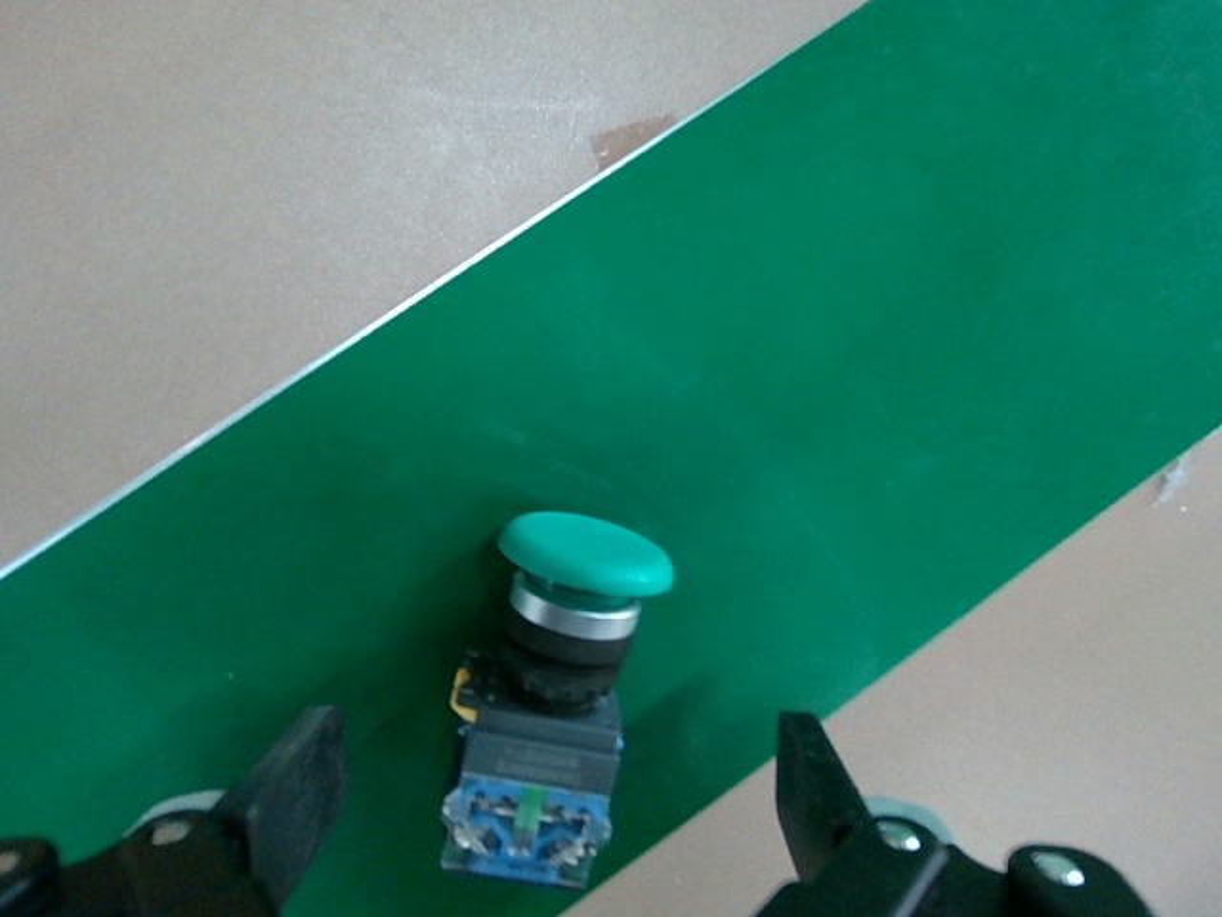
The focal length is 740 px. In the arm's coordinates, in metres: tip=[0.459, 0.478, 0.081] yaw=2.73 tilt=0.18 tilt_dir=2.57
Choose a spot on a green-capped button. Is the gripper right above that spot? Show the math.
Green-capped button: at (554, 707)
Spot straight below the gripper: (567, 730)
Gap right in the image ≈ -0.003 m
Gap up in the image ≈ 0.006 m
Image right, in the arm's axes = (cos(yaw), sin(yaw)) = (cos(2.73), sin(2.73)) = (-0.916, 0.400)
Image up, in the arm's axes = (-sin(yaw), cos(yaw)) = (-0.400, -0.916)
Move = gap right · image right + gap up · image up = -0.003 · (-0.916, 0.400) + 0.006 · (-0.400, -0.916) = (0.000, -0.007) m
Target = tip + move = (0.459, 0.478) + (0.000, -0.007) = (0.459, 0.471) m
Length of the move = √(0.000² + (-0.007)²) = 0.007 m
Lined up (within 0.02 m)? 0.007 < 0.02, so yes
